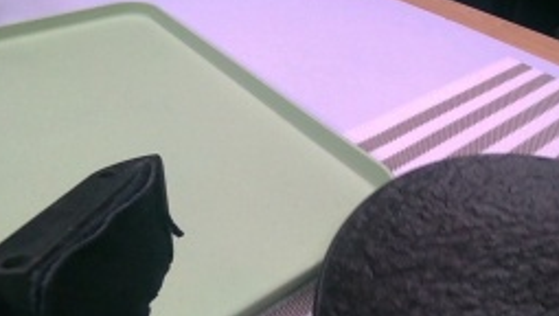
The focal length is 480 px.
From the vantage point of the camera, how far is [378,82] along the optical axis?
373mm

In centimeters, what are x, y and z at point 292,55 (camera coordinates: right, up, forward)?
(1.2, 8.9, 41.6)

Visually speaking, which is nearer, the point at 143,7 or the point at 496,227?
the point at 496,227

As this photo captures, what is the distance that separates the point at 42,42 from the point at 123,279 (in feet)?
1.406

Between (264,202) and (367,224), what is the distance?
6.7cm

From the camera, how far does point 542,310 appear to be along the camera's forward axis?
192 millimetres

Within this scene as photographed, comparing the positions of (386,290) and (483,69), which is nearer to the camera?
(386,290)

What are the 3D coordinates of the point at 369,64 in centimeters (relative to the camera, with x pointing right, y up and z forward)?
(7.7, 8.0, 39.8)

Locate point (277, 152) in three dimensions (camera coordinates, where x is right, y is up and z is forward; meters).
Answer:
(-0.001, 0.004, 0.304)

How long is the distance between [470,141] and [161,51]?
26.9 cm

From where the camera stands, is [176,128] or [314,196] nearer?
[314,196]

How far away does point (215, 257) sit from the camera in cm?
24.0

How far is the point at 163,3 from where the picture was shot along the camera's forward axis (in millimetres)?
522

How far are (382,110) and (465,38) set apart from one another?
16.3cm

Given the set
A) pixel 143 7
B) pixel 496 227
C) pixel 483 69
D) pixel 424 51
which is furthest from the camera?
pixel 143 7

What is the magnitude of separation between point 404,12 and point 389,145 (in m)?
0.248

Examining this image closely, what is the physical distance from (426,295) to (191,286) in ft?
0.347

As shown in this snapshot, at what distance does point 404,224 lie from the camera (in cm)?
22.6

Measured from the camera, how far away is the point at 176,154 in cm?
30.8

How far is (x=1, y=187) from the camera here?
29.0 centimetres

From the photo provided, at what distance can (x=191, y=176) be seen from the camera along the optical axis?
0.290 meters

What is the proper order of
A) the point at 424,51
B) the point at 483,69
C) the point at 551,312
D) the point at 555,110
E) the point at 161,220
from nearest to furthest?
the point at 161,220
the point at 551,312
the point at 555,110
the point at 483,69
the point at 424,51

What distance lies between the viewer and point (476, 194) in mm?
240
